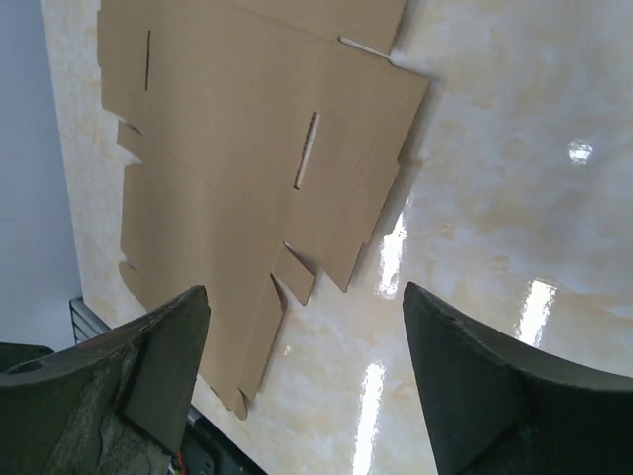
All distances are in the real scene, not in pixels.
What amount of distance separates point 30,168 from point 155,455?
1.941 ft

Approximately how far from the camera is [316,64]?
0.222 m

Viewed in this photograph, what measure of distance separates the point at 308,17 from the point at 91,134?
0.343 metres

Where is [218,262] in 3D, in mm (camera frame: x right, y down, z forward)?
(-84, 19, 331)

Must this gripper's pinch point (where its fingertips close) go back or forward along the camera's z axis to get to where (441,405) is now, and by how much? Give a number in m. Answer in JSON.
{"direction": "back", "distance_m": 0.042}

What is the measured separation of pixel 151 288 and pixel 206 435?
6.78 inches

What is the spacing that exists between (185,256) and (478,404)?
0.324 m

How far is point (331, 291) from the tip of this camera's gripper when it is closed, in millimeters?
106

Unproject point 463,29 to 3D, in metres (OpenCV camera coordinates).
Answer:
(0.065, -0.093, 0.169)

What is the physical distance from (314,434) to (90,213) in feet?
1.322

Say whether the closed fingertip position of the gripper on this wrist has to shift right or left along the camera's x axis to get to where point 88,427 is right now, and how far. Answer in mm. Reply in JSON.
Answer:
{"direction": "left", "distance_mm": 36}

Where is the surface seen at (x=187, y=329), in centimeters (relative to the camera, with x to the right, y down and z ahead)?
(-4.0, 2.7, 12.0)

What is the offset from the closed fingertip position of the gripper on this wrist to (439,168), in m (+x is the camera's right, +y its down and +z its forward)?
(0.064, -0.055, 0.040)

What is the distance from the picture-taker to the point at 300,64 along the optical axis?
0.756 ft

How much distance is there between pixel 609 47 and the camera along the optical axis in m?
0.139

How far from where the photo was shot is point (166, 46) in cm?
31.4

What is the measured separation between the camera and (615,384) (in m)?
0.061

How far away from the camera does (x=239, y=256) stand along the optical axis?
0.309 meters

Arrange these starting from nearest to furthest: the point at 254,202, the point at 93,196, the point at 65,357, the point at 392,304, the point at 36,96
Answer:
the point at 65,357, the point at 392,304, the point at 254,202, the point at 93,196, the point at 36,96

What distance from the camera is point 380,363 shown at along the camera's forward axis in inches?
9.45

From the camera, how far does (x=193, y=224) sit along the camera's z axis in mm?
344

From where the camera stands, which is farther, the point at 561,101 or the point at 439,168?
the point at 439,168

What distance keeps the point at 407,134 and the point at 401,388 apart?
0.148 m

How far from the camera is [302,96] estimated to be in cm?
23.4

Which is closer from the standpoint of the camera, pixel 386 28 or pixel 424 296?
pixel 424 296

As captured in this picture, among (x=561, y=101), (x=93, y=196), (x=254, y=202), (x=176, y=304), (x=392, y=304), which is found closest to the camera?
(x=176, y=304)

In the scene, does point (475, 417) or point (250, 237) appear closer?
point (475, 417)
